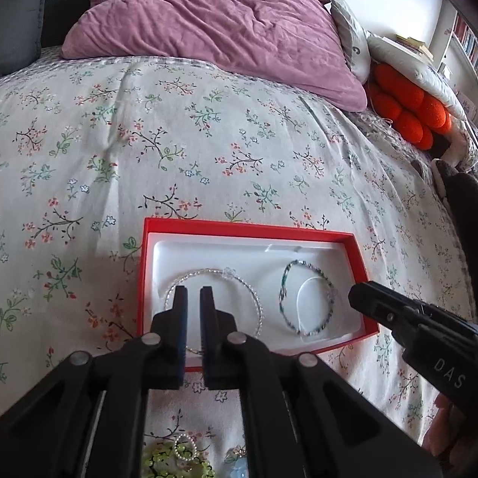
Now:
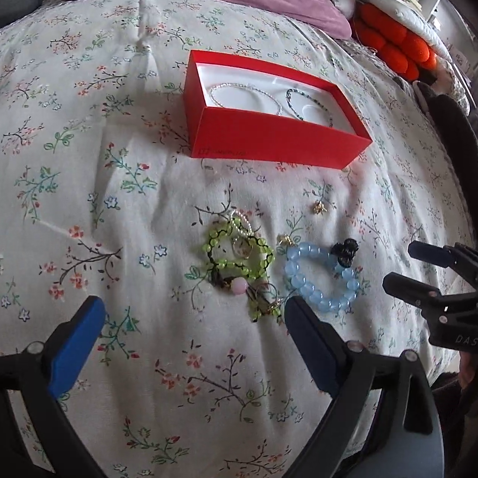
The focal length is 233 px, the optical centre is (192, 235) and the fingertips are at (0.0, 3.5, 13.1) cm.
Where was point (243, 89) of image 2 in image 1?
[218, 277]
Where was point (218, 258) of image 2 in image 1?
[160, 469]
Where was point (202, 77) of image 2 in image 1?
[159, 262]
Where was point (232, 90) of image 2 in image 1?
[201, 281]
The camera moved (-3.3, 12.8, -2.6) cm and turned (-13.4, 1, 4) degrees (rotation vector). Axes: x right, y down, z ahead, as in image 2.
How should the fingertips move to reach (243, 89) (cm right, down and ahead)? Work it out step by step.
Same point in image 1: (218, 277)
Lens distortion: too large to triangulate
Depth by eye ≈ 18.0 cm
Right of the camera ≈ 4.7 cm
Down from the camera ≈ -13.4 cm
From the fingertips = (right, down, depth) − fingertips = (4.7, -13.4, 18.0) − (0.0, 3.5, 13.1) = (4.7, -16.9, 4.9) cm
Between the fingers? no
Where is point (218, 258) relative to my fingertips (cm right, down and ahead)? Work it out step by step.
Same point in image 1: (160, 469)
Lens distortion: too large to triangulate
Depth by eye ≈ 16.2 cm
Right of the camera = (x − centre x) × depth ÷ focal length = (218 − 192) × 16.2 ÷ 233 = 1.8 cm
Down from the camera = (y − centre y) × depth ÷ focal length = (258 − 235) × 16.2 ÷ 233 = 1.6 cm
From the fingertips = (right, down, depth) − fingertips = (1.8, 1.6, 16.2) − (0.0, 3.5, 13.1) = (1.8, -1.9, 3.1) cm
Between the fingers? no
